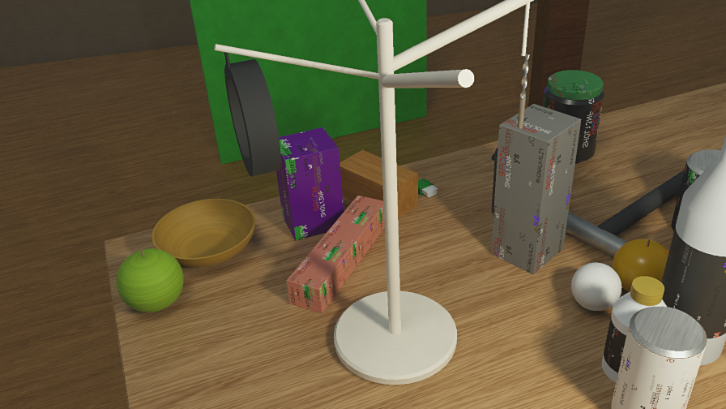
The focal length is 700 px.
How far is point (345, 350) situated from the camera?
2.559 feet

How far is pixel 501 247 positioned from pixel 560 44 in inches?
65.00

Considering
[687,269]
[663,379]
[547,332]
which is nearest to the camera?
[663,379]

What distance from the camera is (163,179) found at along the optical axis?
2.468 meters

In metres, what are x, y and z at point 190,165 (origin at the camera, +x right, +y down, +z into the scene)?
(-0.632, -0.144, 2.544)

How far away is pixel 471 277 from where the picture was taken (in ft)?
2.931

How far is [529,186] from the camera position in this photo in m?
0.829

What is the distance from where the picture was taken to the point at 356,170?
102.1 cm

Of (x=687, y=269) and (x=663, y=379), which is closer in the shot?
(x=663, y=379)

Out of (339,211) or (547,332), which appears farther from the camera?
(339,211)

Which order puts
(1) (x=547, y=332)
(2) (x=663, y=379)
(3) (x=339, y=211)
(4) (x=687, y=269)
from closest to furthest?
(2) (x=663, y=379) → (4) (x=687, y=269) → (1) (x=547, y=332) → (3) (x=339, y=211)

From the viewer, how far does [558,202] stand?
2.832ft

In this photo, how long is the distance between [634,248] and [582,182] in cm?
25.0

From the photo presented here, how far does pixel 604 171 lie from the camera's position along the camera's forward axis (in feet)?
3.555

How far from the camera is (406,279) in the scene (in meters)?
0.896

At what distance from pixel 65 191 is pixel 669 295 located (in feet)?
7.186

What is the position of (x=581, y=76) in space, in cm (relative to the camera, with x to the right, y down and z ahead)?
(33.8, -19.8, 107.8)

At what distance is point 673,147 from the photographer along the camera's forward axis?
113.3 cm

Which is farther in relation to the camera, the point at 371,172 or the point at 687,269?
the point at 371,172

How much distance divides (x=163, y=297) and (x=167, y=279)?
0.022 metres

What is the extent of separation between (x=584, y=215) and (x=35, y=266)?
1712 millimetres

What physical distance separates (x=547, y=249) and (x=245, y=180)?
1.680 meters

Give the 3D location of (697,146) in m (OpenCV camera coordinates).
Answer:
(0.543, -0.094, 1.132)
